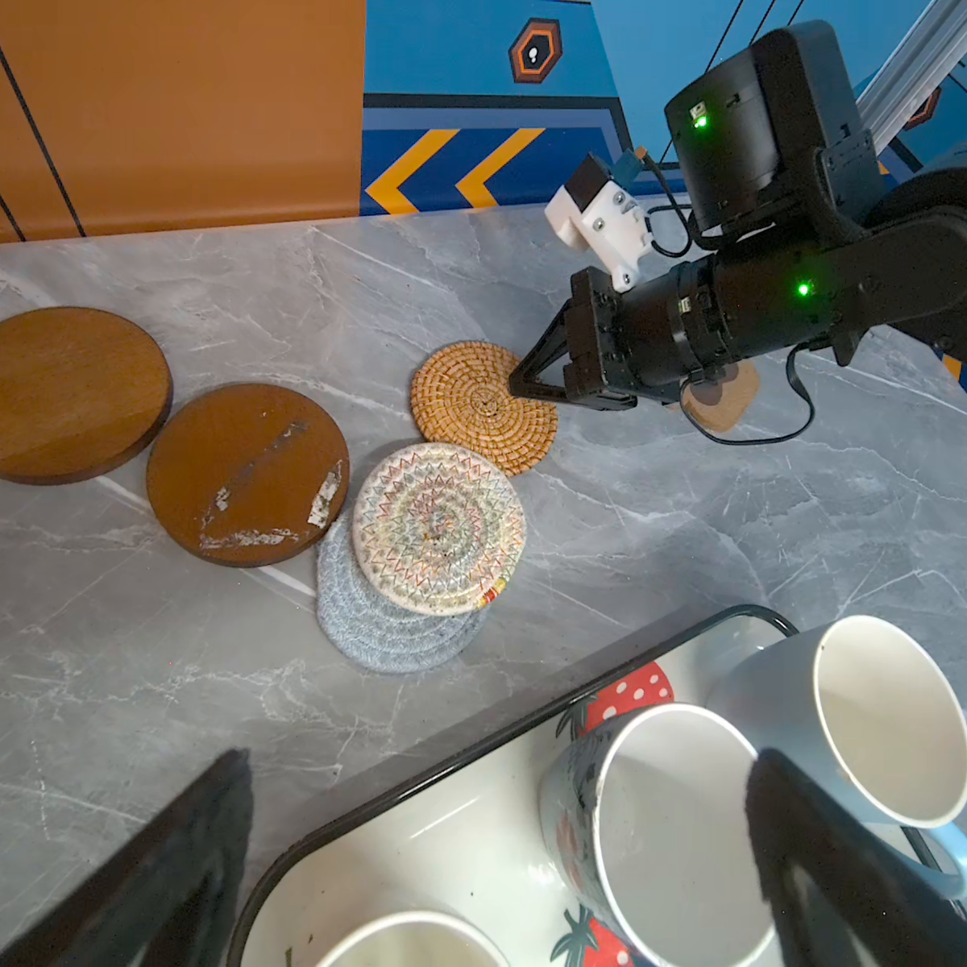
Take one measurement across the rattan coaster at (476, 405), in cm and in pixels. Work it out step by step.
True size: about 10.9 cm
Edge pixels: (414, 371), (556, 433)
Size in pixels = sqrt((556 - 414)^2 + (433 - 371)^2) = 155 px
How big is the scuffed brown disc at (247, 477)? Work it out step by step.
True size: about 11.1 cm
Edge pixels: (247, 383), (247, 567)
Size in pixels = 567 - 383 = 184 px
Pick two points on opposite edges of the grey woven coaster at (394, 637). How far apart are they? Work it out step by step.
True size: about 9.4 cm
Edge pixels: (316, 561), (453, 657)
Size in pixels = sqrt((453 - 316)^2 + (657 - 561)^2) = 167 px
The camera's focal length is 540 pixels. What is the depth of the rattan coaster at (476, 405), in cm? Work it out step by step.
Depth = focal length * true size / size in pixels = 540 * 10.9 / 155 = 38.0 cm
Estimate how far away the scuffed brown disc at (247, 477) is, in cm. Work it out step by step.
Depth = focal length * true size / size in pixels = 540 * 11.1 / 184 = 32.6 cm
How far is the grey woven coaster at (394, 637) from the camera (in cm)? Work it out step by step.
Depth = focal length * true size / size in pixels = 540 * 9.4 / 167 = 30.4 cm
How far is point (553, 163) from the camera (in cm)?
51.7
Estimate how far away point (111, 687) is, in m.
0.26
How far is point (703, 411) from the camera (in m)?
0.44
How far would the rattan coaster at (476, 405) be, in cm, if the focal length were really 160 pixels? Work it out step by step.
Depth = focal length * true size / size in pixels = 160 * 10.9 / 155 = 11.3 cm
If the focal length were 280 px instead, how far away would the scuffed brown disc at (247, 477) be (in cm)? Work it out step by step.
Depth = focal length * true size / size in pixels = 280 * 11.1 / 184 = 16.9 cm
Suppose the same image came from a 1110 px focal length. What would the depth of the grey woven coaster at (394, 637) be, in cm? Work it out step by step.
Depth = focal length * true size / size in pixels = 1110 * 9.4 / 167 = 62.5 cm
